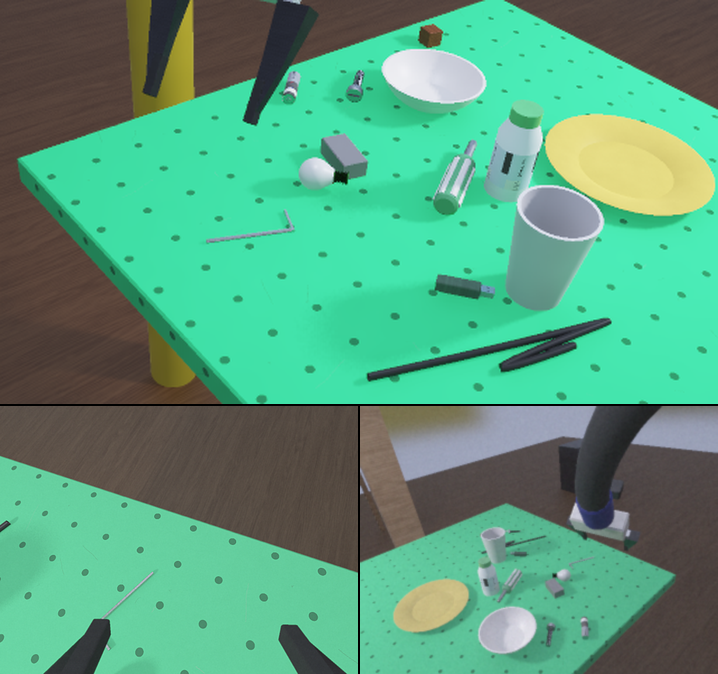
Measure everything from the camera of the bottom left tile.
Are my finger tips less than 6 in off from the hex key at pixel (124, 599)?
yes
